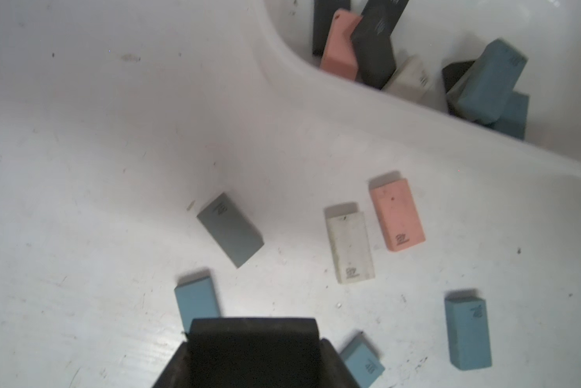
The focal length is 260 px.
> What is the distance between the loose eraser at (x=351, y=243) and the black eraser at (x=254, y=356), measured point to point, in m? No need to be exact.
~0.12 m
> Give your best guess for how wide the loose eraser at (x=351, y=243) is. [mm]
~26 mm
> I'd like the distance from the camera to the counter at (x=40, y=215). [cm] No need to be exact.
~18 cm
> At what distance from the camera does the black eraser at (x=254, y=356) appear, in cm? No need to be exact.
~8 cm
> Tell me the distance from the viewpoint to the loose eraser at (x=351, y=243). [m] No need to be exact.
~0.18 m
